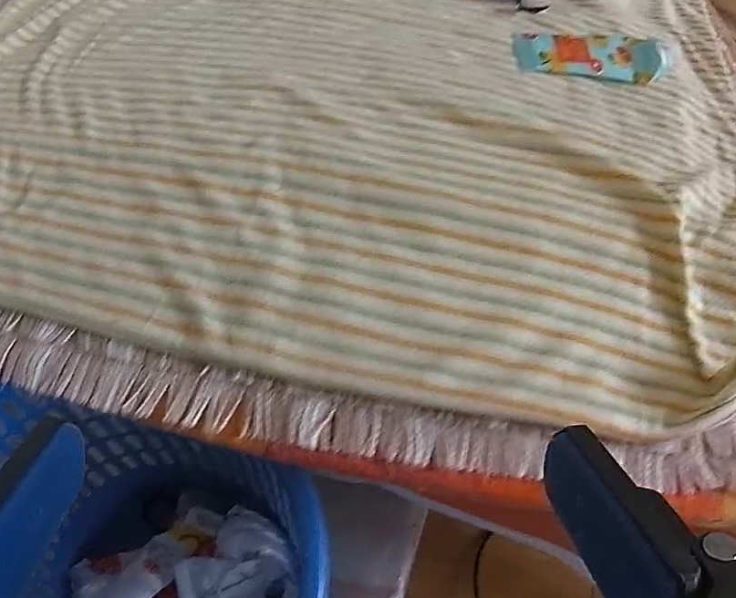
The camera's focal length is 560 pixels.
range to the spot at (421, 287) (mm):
235
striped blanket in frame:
yes
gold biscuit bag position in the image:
not in this picture
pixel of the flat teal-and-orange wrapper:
(589, 56)
